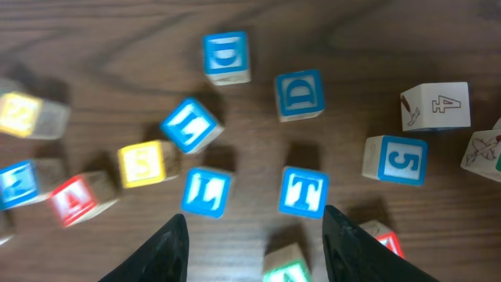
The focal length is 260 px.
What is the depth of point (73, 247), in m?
0.217
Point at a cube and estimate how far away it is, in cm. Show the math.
Pixel: (395, 155)
Opposite edges: (392, 181), (398, 137)
Apparent size = sqrt((398 - 392)**2 + (181 - 137)**2) = 44 px
True size ~ 3.0 cm
Depth = focal length * true size / apparent size = 260 * 3.0 / 44 = 17.7 cm
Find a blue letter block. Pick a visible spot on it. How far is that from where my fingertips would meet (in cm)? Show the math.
Where the fingertips would meet: pixel (247, 233), depth ~ 9.5 cm
Blue letter block: pixel (190, 126), depth ~ 18.3 cm
Forward = object depth - fingertip depth = 18.3 - 9.5 = 8.8 cm
Right of the fingertips ~ -4.1 cm
Down from the fingertips ~ -4.4 cm
Straight-line distance = sqrt(forward**2 + right**2 + down**2) = sqrt(8.8**2 + (-4.1)**2 + (-4.4)**2) = 10.7 cm
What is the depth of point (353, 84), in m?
0.204
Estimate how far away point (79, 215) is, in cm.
18.7
